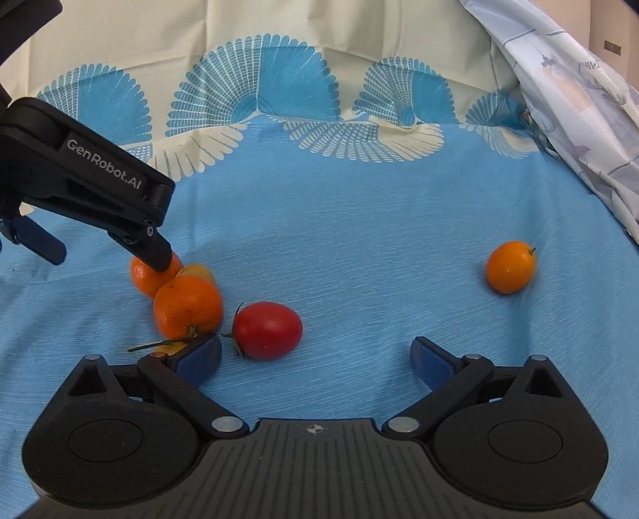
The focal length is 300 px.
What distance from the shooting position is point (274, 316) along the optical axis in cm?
13.3

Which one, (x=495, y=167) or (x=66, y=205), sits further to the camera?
(x=495, y=167)

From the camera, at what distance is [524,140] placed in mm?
454

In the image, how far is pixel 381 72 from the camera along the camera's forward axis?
0.413 meters

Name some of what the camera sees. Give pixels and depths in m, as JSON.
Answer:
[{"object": "smooth oval red tomato", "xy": [267, 330], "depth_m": 0.130}]

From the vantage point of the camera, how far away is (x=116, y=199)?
8.0 cm

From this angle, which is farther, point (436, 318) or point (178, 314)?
point (436, 318)

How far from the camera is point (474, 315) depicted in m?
0.162

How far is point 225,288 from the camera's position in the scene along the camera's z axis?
0.172 m

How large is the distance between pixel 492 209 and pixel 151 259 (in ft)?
0.940

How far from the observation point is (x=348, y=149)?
0.329 metres

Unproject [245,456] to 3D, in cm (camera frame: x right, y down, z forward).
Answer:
(-1.4, 3.6, 4.7)

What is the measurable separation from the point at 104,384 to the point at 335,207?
8.15 inches

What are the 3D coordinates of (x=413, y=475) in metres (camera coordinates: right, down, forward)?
(0.017, 0.037, 0.042)

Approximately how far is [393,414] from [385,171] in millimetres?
243

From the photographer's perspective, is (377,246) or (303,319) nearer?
(303,319)

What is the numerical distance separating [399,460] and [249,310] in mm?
101

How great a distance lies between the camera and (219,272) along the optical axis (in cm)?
18.3
